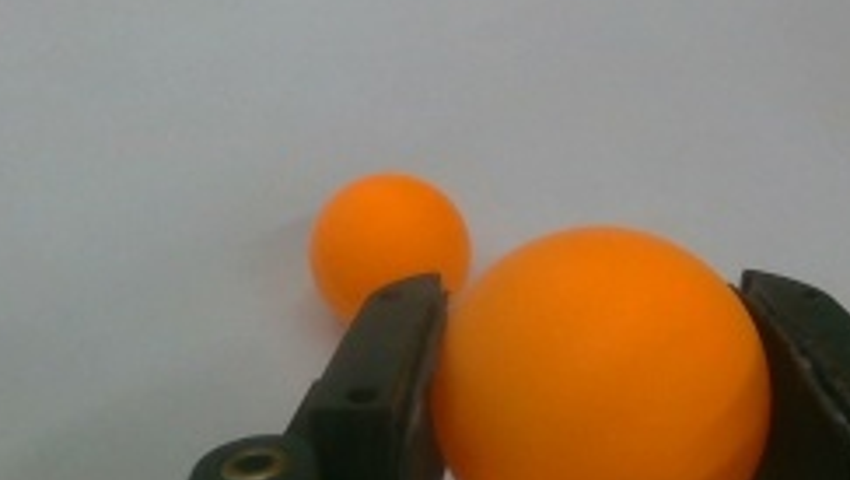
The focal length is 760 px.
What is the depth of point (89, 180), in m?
0.211
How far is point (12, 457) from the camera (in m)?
0.163
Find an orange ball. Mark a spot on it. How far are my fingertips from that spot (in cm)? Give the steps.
Where the fingertips would meet: at (582, 338), depth ≈ 11.4 cm
Orange ball: at (390, 225), depth ≈ 17.6 cm
Forward = object depth − fingertip depth = 17.6 − 11.4 = 6.2 cm
Right of the fingertips ≈ -3.9 cm
Down from the fingertips ≈ -2.2 cm
Distance = √(forward² + right² + down²) = √(6.2² + (-3.9)² + (-2.2)²) = 7.6 cm
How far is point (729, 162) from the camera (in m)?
0.269
